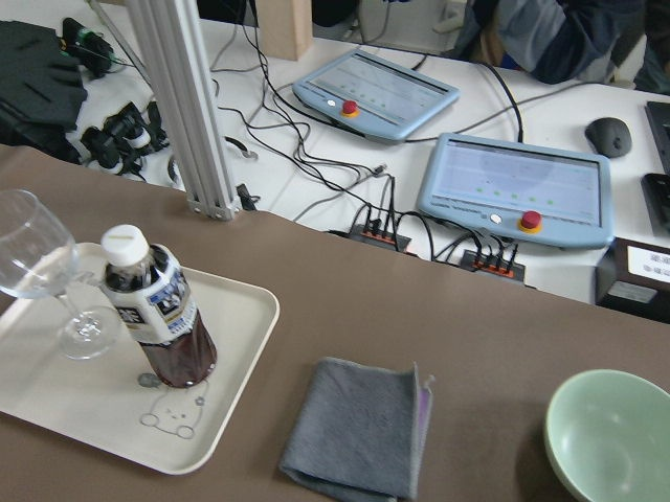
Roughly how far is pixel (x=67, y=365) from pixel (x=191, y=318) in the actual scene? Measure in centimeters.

20.2 cm

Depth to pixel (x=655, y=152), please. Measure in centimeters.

87.5 cm

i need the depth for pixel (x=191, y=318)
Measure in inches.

17.7 in

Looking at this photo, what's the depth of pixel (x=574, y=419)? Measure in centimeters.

47.1 cm

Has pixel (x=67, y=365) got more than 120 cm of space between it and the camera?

No

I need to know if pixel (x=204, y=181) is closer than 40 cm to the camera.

No

